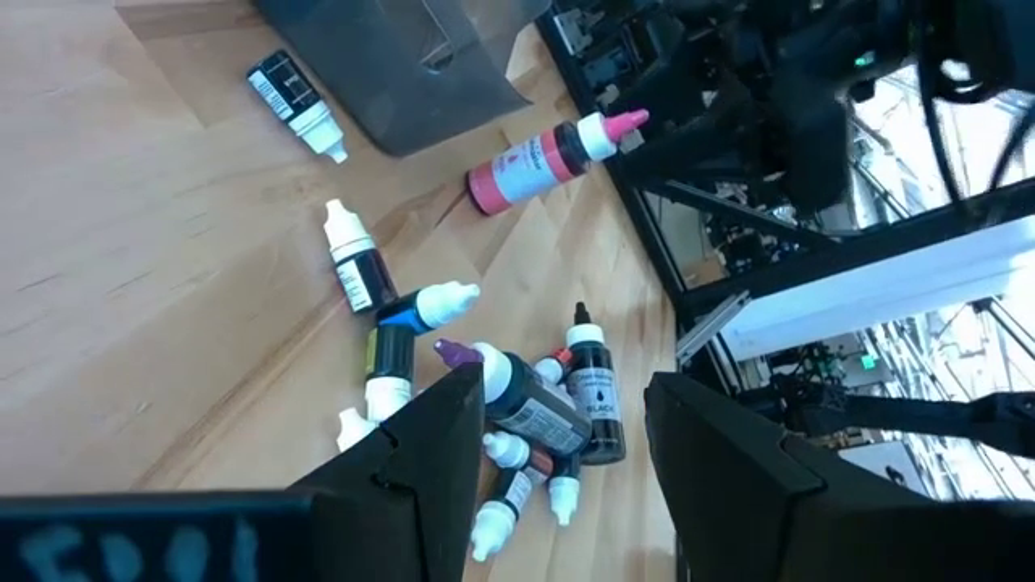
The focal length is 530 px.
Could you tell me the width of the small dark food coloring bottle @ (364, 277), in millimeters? roughly 15 mm
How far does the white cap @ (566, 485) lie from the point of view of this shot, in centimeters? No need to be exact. roughly 25 cm
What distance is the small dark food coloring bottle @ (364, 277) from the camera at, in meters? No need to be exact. roughly 0.18 m
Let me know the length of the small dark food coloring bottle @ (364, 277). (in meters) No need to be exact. roughly 0.04 m
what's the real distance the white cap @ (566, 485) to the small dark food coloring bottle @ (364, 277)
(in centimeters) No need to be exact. roughly 14 cm
